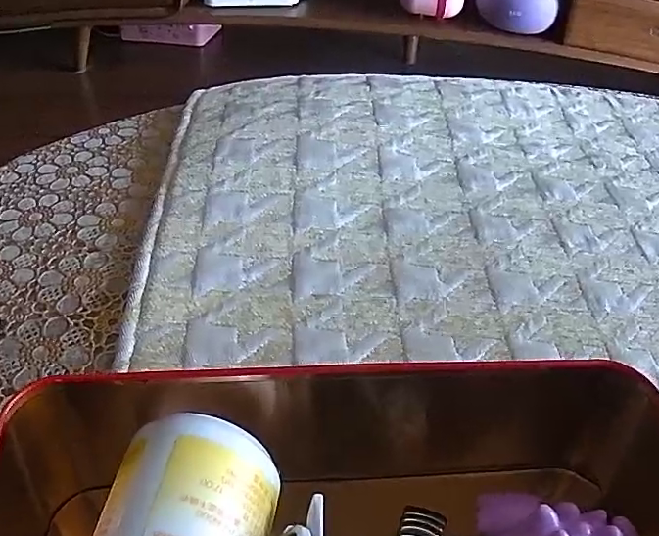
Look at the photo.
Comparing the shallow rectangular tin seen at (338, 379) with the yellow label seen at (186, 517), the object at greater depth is the shallow rectangular tin.
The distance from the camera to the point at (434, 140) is 41 centimetres.
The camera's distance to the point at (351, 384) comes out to 20 centimetres.
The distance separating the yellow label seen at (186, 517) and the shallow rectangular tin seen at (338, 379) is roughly 6 centimetres.
